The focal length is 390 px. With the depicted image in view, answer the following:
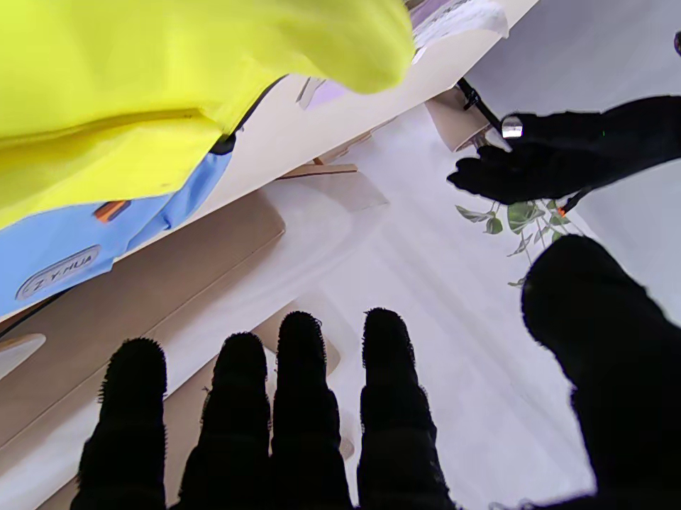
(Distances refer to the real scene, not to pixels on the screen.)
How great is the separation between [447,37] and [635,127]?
1.050 feet

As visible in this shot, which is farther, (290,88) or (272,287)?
(272,287)

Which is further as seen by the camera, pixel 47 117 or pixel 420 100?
pixel 420 100

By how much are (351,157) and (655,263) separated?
0.78 metres

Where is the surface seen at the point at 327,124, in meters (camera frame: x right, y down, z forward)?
(-0.018, -0.171, 0.505)

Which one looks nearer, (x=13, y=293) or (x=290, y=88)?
(x=13, y=293)

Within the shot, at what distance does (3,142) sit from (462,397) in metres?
0.65

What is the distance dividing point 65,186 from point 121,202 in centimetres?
7.8

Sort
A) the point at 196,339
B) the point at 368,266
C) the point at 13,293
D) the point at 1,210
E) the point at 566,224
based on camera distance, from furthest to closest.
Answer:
the point at 566,224
the point at 368,266
the point at 196,339
the point at 13,293
the point at 1,210

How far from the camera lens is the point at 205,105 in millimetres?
217

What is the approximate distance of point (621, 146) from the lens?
29.9cm

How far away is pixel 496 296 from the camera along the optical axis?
0.79 m

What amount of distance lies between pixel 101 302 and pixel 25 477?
0.654 feet

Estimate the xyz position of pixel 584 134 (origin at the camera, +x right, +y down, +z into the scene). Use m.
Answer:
(0.189, -0.093, 0.304)

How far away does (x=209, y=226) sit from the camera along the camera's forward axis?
1.864 ft

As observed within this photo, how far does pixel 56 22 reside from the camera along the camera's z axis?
0.394 feet

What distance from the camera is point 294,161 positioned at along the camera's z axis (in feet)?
1.79

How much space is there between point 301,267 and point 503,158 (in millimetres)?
336

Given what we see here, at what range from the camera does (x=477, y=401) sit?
64.1 cm

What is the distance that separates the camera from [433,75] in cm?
65.7

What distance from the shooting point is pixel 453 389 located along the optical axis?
62.8 cm

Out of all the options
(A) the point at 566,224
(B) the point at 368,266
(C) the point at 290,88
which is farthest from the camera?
(A) the point at 566,224

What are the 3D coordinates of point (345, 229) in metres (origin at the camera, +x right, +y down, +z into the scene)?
(0.007, -0.046, 0.683)
